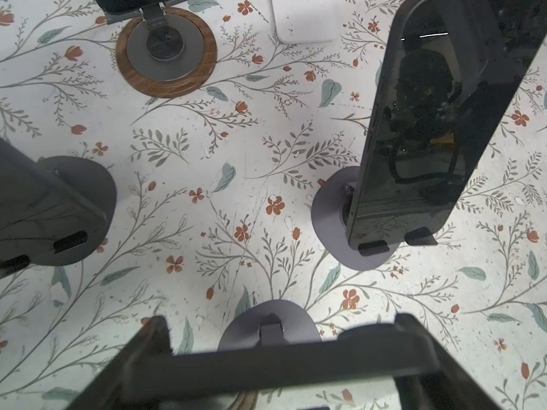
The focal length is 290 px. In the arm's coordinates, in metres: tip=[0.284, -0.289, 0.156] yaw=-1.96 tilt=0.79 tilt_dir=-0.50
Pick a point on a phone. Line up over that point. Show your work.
Phone: at (283, 362)
Going straight down, the gripper lands at: (281, 333)
Offset right in the image: about -0.003 m
Offset up in the image: about 0.001 m
Image right, in the arm's axes = (cos(yaw), sin(yaw)) = (cos(-1.96), sin(-1.96)) = (-0.379, -0.925)
Image up, in the arm's axes = (-sin(yaw), cos(yaw)) = (0.925, -0.379)
Move = offset right * image right + offset up * image up = -0.003 * (-0.379, -0.925) + 0.001 * (0.925, -0.379) = (0.002, 0.002) m
Target = tip + move = (0.284, -0.289) + (0.002, 0.002) = (0.286, -0.287) m
Length of the move = sqrt(0.002^2 + 0.002^2) = 0.003 m
Lined up to begin with (within 0.02 m)? 0.003 < 0.02, so yes
